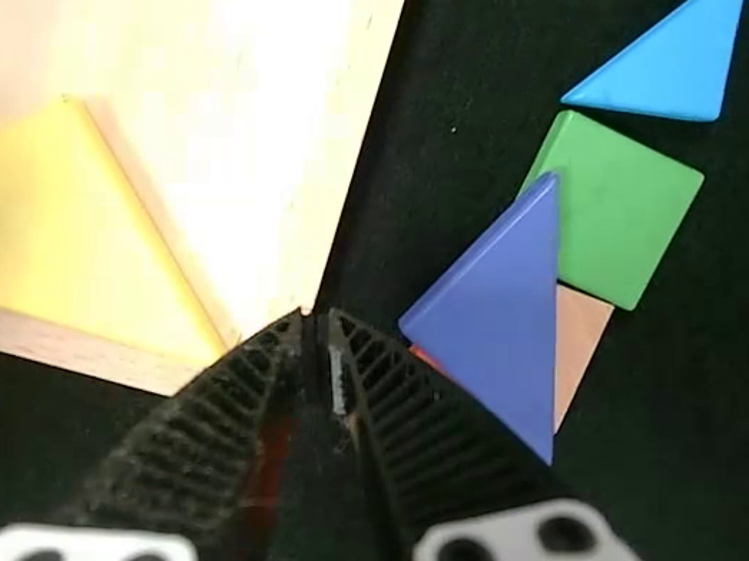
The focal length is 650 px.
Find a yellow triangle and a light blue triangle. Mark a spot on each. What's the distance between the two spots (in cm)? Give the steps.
Yellow triangle: pixel (42, 222), depth: about 15.0 cm
Light blue triangle: pixel (665, 52), depth: about 14.4 cm
Gap in the image plane: about 14.5 cm
Depth gap = 15.0 - 14.4 = 0.6 cm
Straight-line distance = sqrt(gap in the image plane^2 + depth gap^2) = sqrt(14.5^2 + 0.6^2) = 14.5 cm
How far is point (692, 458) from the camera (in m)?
0.17
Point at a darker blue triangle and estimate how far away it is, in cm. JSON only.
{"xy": [494, 315], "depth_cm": 15.1}
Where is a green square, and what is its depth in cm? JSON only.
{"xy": [616, 205], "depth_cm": 15.2}
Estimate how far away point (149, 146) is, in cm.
14.9
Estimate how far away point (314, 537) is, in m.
0.17
